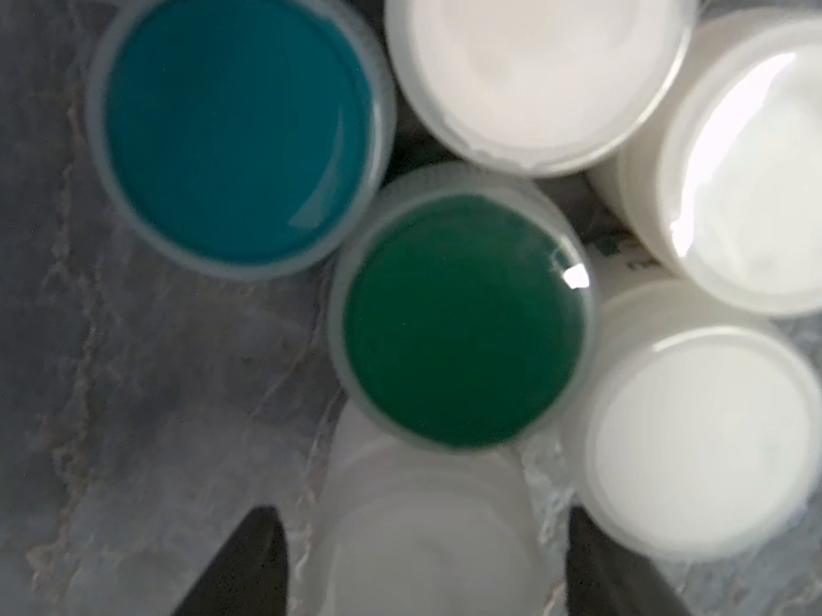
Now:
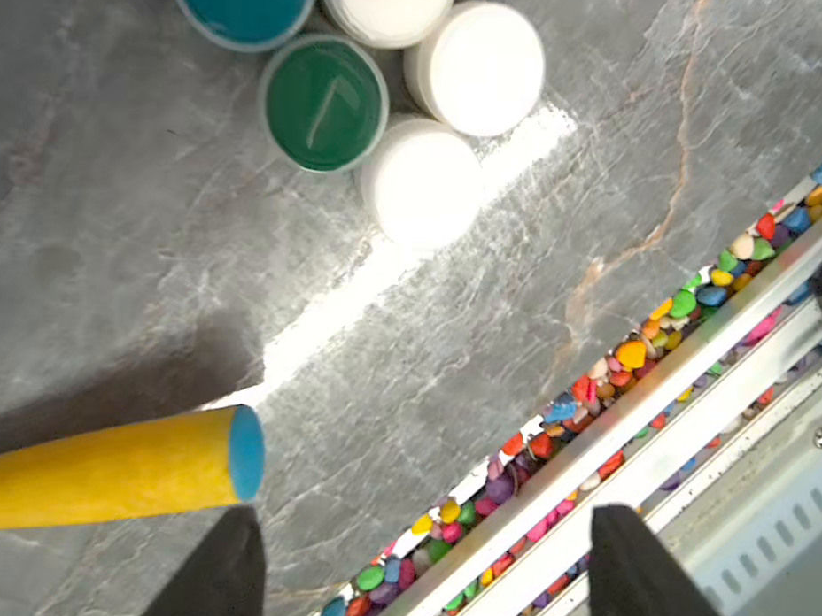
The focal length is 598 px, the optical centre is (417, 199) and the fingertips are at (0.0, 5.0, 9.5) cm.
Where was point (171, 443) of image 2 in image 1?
out of view
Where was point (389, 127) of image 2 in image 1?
[602, 316]
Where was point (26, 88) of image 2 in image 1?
[40, 358]
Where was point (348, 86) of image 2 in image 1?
[502, 284]
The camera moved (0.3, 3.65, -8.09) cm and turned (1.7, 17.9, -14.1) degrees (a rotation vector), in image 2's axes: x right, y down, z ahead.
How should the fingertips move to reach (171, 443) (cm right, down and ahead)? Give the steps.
Same point in image 1: out of view, so can't triangulate
Depth by eye ≈ 16.3 cm
Right of the camera ≈ -6.7 cm
Down from the camera ≈ 6.3 cm
From the fingertips = (right, down, depth) - fingertips = (-6.7, 6.3, 16.3) - (0.0, 5.0, 9.5) = (-6.7, 1.3, 6.8) cm
Between the fingers? no
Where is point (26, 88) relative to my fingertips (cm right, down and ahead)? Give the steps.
Same point in image 1: (40, 358)
Lens distortion: small
Without the rotation = (40, 358) rotated by (-1.7, -17.9, 14.1) degrees = (-348, 275)
Parallax in x = -348 - 26 = -374 px
Pixels from centre = -348 - 417 = -765 px
Depth = (focal length * move right - pixels from centre * move ahead) / parallax = (598 * 0.3 - (-765) * (-8.09)) / (-374) = (179.4 - 6188.85) / (-374) = -6009.45 / (-374) = 16.1 cm
Right of the camera ≈ -10.6 cm
Down from the camera ≈ -2.8 cm
From the fingertips = (right, down, depth) - fingertips = (-10.6, -2.8, 16.1) - (0.0, 5.0, 9.5) = (-10.6, -7.8, 6.6) cm
Between the fingers? no
